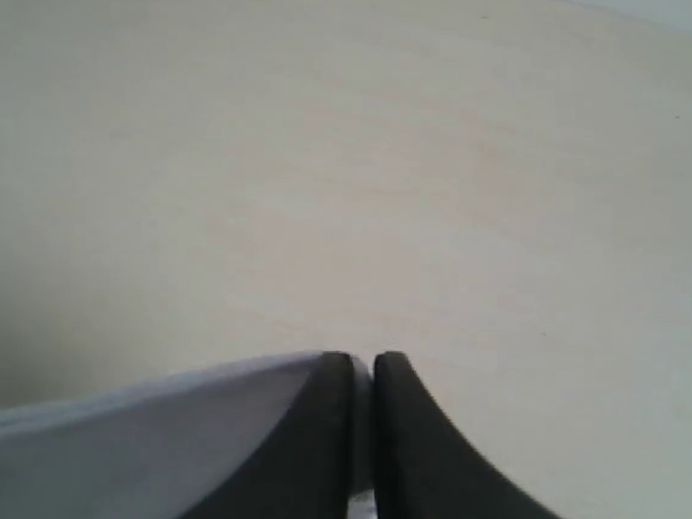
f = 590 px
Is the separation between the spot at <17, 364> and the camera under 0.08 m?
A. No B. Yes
A. No
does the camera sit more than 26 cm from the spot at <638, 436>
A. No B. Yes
A. No
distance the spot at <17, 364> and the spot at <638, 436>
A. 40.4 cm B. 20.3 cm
B. 20.3 cm
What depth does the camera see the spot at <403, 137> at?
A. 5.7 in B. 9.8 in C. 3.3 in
B. 9.8 in
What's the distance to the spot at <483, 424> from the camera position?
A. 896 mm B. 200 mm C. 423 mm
B. 200 mm
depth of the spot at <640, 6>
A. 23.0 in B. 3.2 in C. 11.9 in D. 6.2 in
C. 11.9 in
